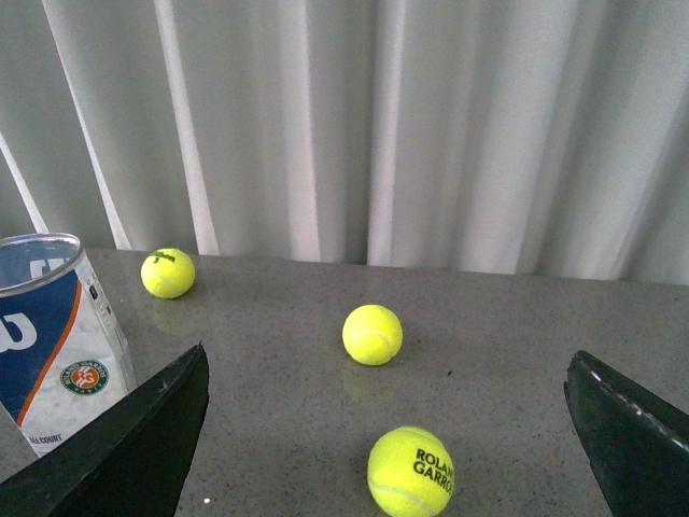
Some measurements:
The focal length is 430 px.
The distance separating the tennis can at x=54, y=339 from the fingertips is 24.5 cm.
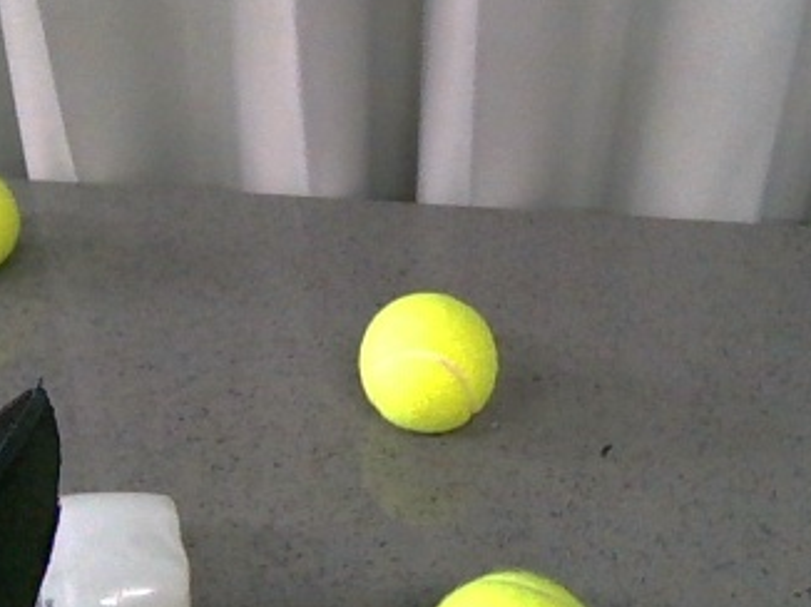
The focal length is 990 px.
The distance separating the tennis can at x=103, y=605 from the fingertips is 28.1 cm.
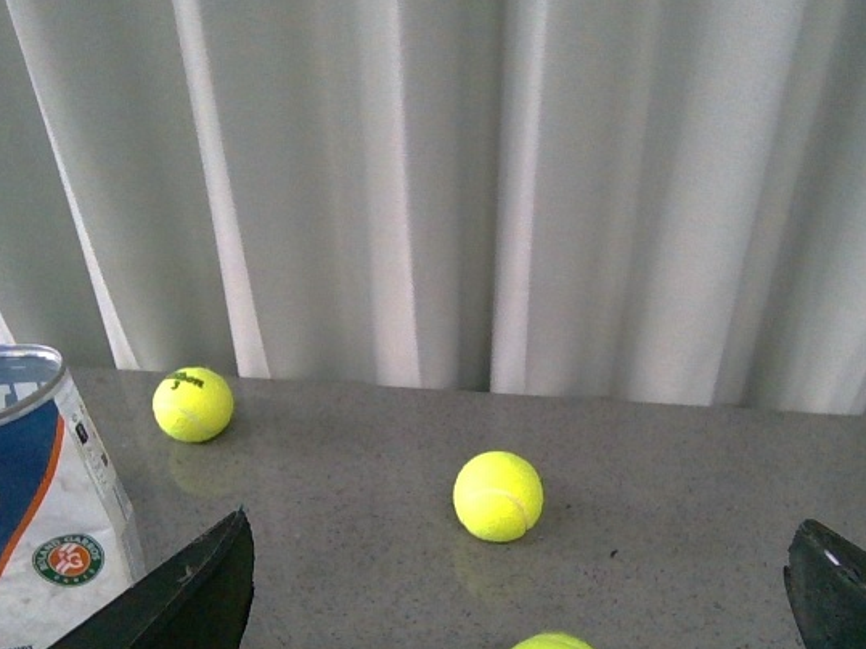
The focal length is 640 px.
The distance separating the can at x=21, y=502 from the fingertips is 24.7 cm.
